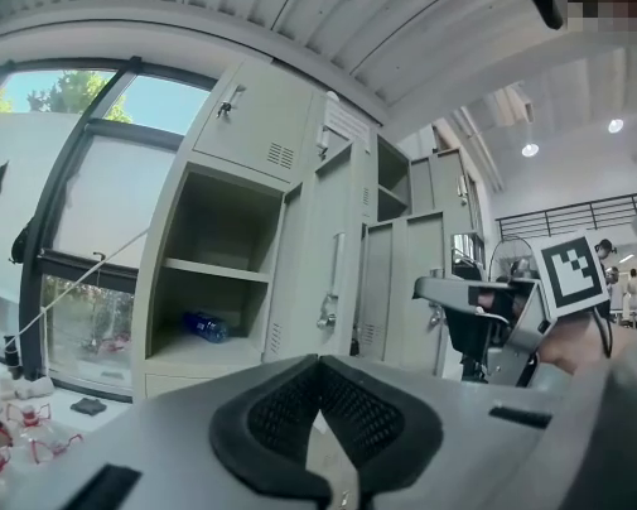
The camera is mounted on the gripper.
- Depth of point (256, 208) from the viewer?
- 58.4 centimetres
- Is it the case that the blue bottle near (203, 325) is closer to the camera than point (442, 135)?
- yes
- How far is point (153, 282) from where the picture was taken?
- 30.0 centimetres
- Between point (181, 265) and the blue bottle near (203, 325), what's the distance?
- 24.8 centimetres
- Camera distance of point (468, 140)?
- 351.9 centimetres
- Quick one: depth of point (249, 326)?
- 60.2 centimetres
